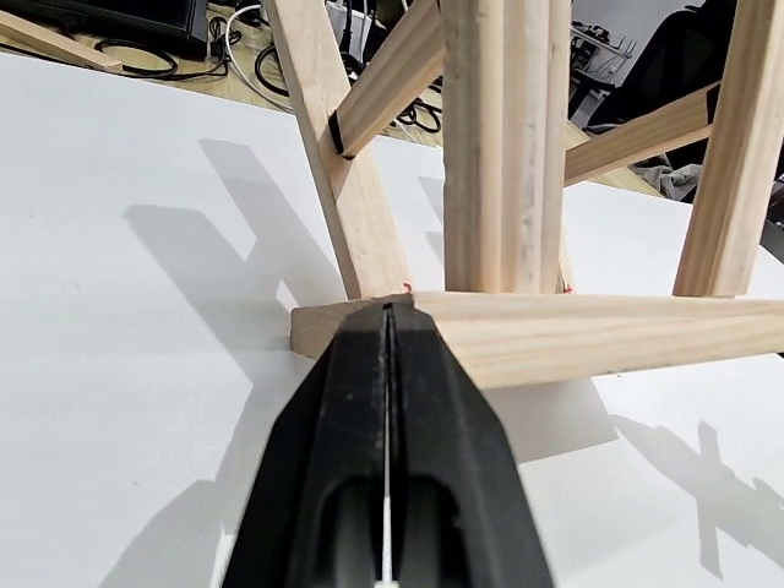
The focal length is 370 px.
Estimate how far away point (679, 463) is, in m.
0.268
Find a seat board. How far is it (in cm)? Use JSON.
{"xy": [587, 337], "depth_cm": 12.0}
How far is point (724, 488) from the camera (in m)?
0.268
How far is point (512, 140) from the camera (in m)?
0.110
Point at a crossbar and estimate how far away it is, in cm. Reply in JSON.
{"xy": [386, 72], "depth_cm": 14.9}
